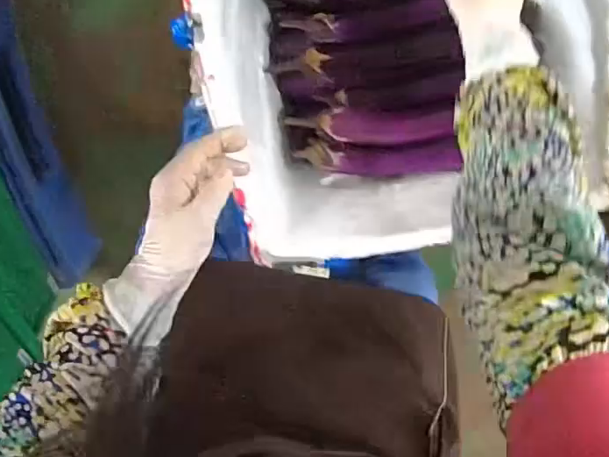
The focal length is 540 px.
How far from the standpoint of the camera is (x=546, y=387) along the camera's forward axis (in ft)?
0.922

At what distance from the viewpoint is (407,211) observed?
679 mm

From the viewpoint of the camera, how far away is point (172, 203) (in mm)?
407

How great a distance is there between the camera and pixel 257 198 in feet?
2.053

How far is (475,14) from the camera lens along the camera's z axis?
0.390 metres

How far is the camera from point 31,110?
38.06 inches
